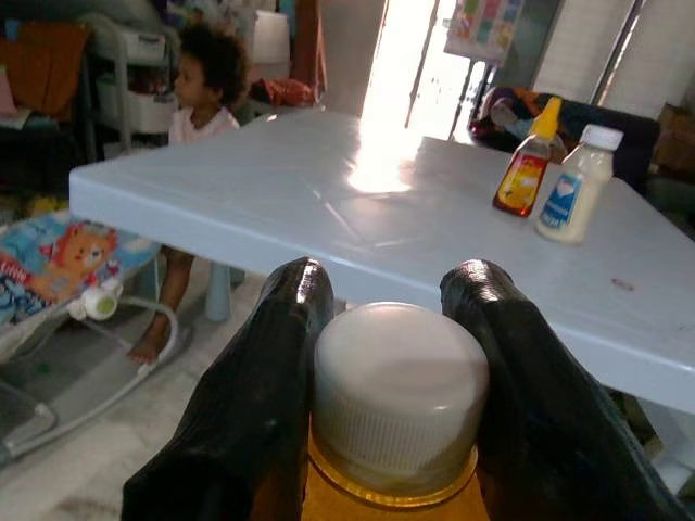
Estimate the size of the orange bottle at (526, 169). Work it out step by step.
Real size ≈ 15.1 cm
Opposite edges: (509, 212), (555, 97)
Size in pixels = √((555 − 509)² + (212 − 97)²) = 124 px
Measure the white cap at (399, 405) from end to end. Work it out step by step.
Real size ≈ 3.0 cm
Opposite edges: (394, 494), (405, 304)
Size in pixels = √((405 − 394)² + (494 − 304)²) = 190 px
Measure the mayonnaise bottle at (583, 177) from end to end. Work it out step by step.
Real size ≈ 13.4 cm
Opposite edges: (555, 240), (606, 127)
Size in pixels = √((606 − 555)² + (240 − 127)²) = 124 px
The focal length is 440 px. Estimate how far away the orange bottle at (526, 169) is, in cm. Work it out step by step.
Distance = focal length × real size / size in pixels = 440 × 15.1 / 124 = 53.6 cm
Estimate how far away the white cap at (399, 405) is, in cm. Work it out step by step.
Distance = focal length × real size / size in pixels = 440 × 3.0 / 190 = 6.9 cm
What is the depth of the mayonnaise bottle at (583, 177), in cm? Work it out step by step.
Distance = focal length × real size / size in pixels = 440 × 13.4 / 124 = 47.5 cm
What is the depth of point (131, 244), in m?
1.116
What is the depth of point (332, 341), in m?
0.072
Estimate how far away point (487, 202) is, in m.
0.615
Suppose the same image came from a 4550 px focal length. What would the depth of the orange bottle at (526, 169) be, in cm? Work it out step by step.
Distance = focal length × real size / size in pixels = 4550 × 15.1 / 124 = 554.1 cm
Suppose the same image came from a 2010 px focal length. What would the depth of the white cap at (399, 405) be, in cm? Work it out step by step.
Distance = focal length × real size / size in pixels = 2010 × 3.0 / 190 = 31.7 cm
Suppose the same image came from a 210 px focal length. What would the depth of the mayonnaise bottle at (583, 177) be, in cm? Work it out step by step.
Distance = focal length × real size / size in pixels = 210 × 13.4 / 124 = 22.7 cm
